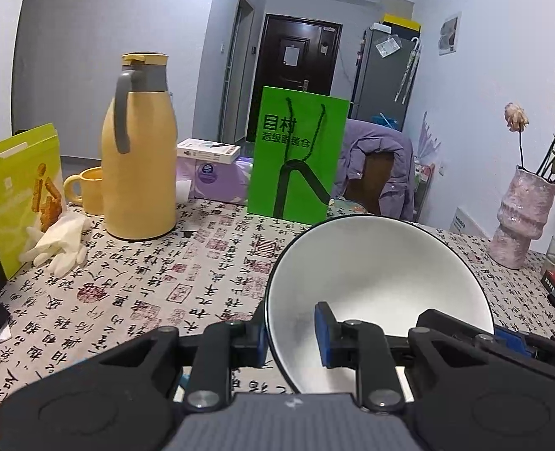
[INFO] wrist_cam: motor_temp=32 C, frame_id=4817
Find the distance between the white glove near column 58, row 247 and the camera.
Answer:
Roughly 413 mm
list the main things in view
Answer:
flask, mug, glove, green box, vase, chair, white round object, gripper
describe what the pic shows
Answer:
A black gripper is at a white round object over a table, with various household items, a chair and a dark door behind.
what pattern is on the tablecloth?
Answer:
small floral print
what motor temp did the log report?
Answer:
32 C
